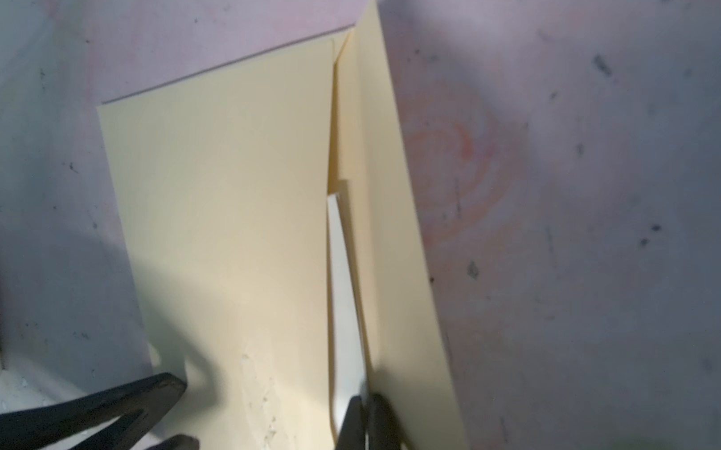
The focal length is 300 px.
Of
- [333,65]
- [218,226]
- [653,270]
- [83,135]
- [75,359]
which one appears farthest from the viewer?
[75,359]

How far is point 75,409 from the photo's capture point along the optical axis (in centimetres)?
10.4

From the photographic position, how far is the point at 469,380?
8.2 cm

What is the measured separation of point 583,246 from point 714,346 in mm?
31

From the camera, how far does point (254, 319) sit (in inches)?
4.28

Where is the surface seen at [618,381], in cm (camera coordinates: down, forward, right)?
(3.5, 6.9, 6.1)

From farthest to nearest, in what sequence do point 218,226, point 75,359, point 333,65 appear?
point 75,359 > point 218,226 > point 333,65

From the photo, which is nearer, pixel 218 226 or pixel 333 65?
pixel 333 65

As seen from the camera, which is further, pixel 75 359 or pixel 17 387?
pixel 17 387

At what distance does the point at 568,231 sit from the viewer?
0.07m

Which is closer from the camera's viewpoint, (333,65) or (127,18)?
(333,65)

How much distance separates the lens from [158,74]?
4.31 inches

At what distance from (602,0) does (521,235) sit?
0.05 meters

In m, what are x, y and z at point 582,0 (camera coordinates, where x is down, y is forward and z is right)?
(-0.043, 0.064, 0.046)

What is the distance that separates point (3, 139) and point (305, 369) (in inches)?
7.47

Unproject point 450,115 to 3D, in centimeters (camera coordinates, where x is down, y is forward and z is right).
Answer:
(-2.5, 7.6, 2.2)

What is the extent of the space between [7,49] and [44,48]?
0.096ft

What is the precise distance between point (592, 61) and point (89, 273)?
20.3 centimetres

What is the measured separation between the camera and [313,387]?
10.3cm

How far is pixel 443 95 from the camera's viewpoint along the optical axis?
2.98 inches

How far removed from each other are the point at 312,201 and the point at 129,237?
92mm

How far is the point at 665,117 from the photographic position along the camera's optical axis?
6.1 cm

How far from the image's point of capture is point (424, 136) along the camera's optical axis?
0.258 ft
